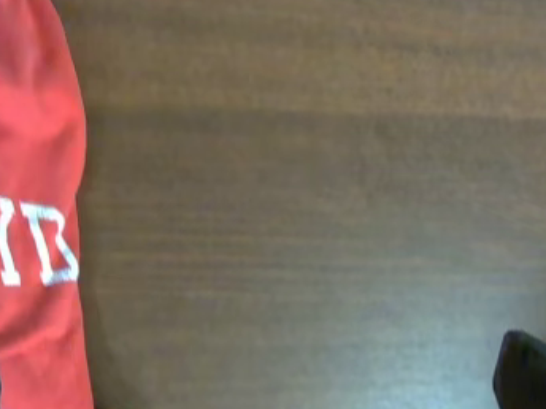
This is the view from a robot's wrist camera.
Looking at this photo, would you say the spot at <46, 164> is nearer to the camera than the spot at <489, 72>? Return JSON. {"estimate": true}
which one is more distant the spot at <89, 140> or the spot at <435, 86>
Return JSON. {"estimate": "spot at <435, 86>"}
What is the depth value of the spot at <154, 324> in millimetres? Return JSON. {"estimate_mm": 269}
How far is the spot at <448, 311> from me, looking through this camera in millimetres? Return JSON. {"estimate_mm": 306}
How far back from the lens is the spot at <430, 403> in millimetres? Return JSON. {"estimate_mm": 306}
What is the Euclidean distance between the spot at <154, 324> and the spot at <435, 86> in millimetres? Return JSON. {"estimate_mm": 206}
